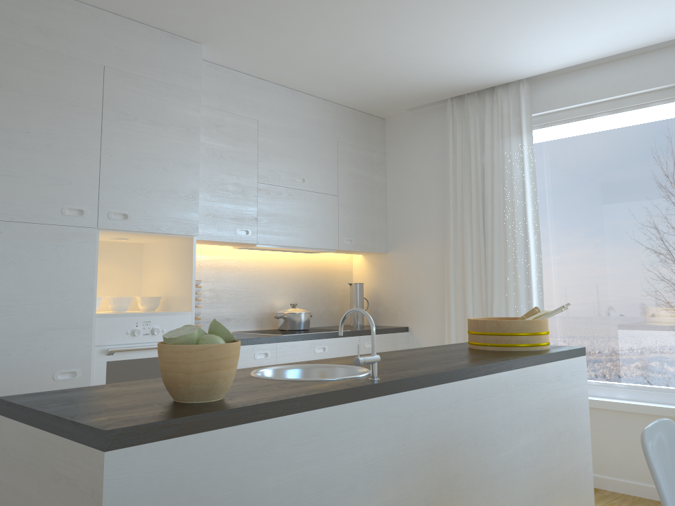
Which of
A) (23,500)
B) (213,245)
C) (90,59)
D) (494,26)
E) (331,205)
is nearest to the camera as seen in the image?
(23,500)

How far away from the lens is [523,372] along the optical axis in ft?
8.09

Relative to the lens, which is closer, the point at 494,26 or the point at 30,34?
the point at 30,34

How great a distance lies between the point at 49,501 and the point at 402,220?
3924 mm

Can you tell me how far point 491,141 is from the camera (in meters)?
4.41

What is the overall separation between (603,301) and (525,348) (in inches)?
59.3

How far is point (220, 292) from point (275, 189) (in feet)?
2.71

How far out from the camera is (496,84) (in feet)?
14.2

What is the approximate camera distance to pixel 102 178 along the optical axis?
309 centimetres

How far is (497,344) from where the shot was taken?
2794 millimetres

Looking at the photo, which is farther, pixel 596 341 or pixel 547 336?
pixel 596 341

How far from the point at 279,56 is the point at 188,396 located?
2787mm

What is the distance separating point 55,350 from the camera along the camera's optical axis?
2891mm

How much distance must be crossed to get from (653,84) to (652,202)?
0.73 meters

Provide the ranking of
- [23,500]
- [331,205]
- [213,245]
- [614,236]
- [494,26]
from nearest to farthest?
[23,500] < [494,26] < [614,236] < [213,245] < [331,205]

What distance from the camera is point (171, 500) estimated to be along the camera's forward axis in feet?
4.24

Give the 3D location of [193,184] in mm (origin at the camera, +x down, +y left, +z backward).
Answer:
(-393, 831, -3490)

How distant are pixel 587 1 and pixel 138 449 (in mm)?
3017

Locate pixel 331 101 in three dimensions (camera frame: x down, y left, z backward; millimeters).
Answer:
(-1179, 46, -4686)

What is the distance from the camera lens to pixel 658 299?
3.76m

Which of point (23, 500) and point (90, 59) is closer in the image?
point (23, 500)

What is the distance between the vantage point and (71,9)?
300 cm

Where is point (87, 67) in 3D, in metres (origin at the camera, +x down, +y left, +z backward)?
(-0.95, 1.27, -3.06)
